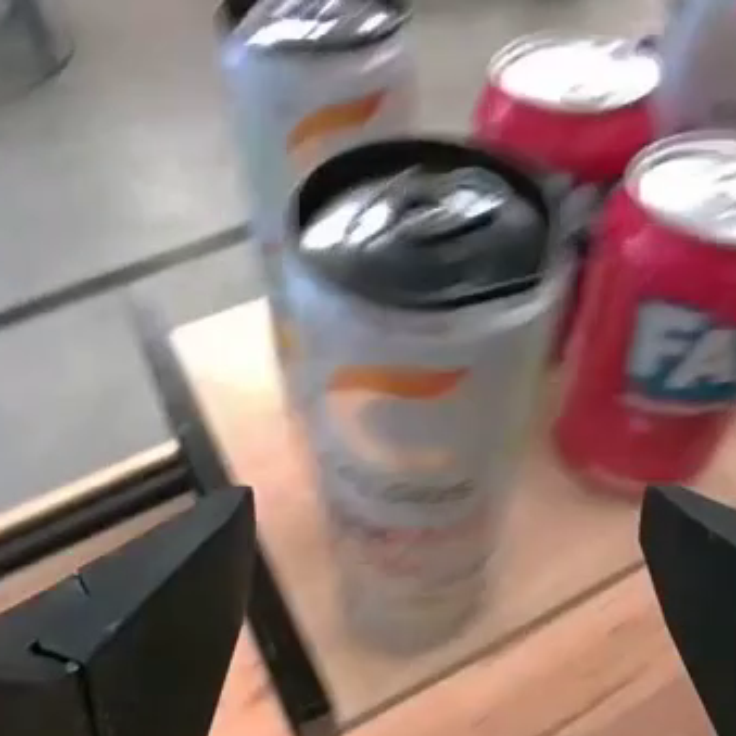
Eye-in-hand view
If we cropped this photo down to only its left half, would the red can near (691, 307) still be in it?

no

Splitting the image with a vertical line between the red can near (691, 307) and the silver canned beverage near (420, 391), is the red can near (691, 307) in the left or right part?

right

